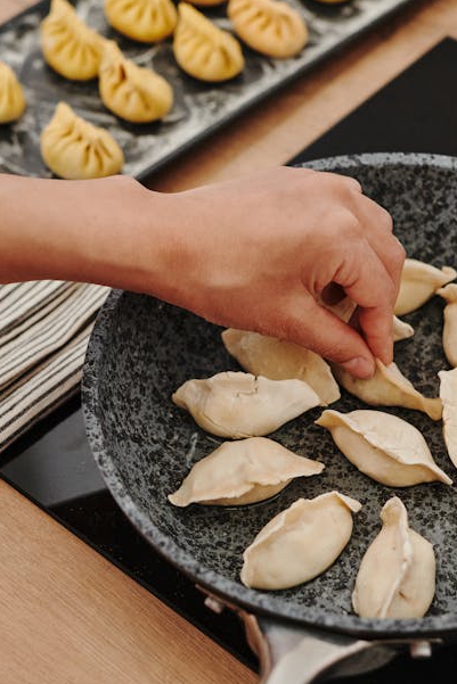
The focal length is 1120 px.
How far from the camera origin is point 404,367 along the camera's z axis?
0.81 metres

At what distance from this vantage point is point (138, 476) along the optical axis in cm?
70

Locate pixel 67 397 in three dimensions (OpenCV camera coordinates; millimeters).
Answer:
(-115, 40, 802)

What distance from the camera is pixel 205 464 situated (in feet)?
2.38

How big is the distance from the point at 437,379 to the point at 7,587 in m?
0.33

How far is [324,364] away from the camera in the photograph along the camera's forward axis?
2.56ft

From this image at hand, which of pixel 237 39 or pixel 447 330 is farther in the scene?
pixel 237 39

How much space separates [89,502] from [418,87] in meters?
0.51

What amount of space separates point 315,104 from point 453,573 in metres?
0.52

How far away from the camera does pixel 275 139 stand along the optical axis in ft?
3.31

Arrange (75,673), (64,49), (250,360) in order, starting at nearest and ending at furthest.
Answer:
(75,673) < (250,360) < (64,49)

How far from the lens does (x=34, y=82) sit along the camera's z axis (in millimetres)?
1054

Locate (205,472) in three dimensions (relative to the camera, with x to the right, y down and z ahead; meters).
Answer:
(-0.01, 0.08, 0.72)

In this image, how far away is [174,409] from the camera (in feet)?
2.54

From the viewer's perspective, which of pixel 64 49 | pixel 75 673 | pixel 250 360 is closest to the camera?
pixel 75 673

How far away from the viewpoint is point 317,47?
3.49ft

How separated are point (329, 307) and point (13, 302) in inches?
9.9

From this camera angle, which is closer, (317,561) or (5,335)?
(317,561)

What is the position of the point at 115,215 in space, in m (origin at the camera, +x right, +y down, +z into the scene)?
(-0.07, -0.08, 0.67)

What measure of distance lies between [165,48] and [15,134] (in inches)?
7.1

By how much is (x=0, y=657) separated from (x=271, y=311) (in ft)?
0.88

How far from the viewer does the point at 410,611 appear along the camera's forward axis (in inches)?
25.4

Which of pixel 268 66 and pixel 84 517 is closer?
pixel 84 517
